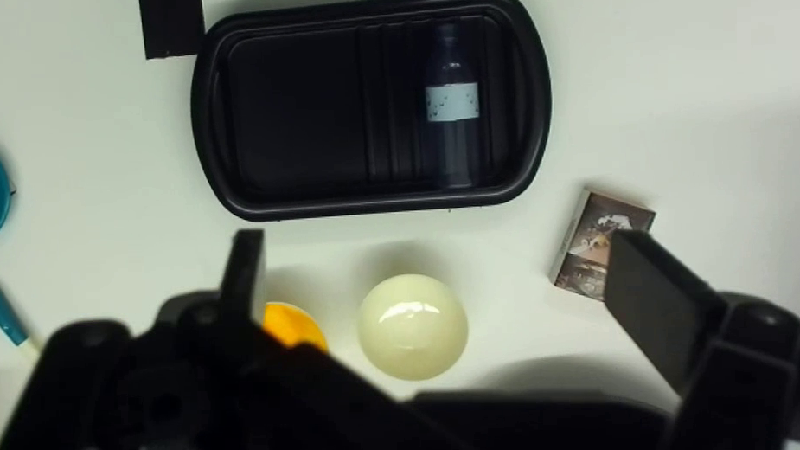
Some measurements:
> What's the range from the camera to the small box? Use centimeters. Answer in JSON.
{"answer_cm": 46.4}
> 8.3 centimeters of clearance, enough for the black tray? Answer in JSON.
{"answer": false}
> Between the small box near (589,245) and the cream bowl near (412,328), what's the distance? Use centimeters. Answer in JSON.
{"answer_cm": 14.3}
